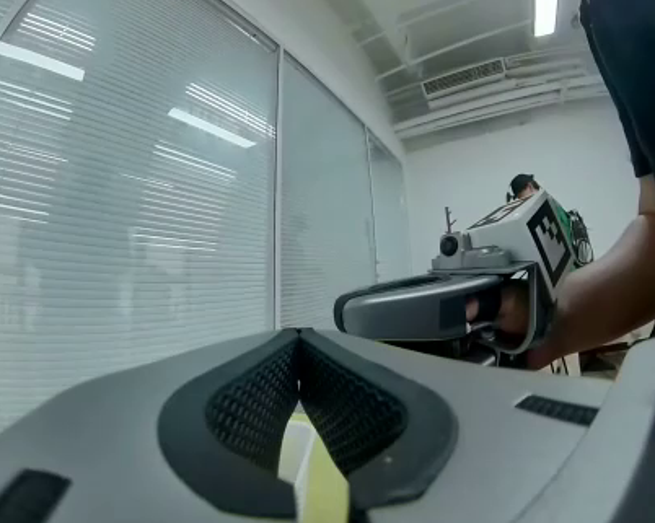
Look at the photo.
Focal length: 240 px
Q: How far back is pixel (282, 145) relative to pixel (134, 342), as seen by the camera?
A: 0.47 m.
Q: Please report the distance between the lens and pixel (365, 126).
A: 1.84 m.
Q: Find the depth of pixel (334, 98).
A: 1.46 m.
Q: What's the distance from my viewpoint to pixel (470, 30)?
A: 1.61 m.
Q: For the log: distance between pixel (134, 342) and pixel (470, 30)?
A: 3.32 m.
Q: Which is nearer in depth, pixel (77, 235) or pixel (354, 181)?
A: Pixel (77, 235).
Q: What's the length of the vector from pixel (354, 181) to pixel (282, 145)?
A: 0.70 m.
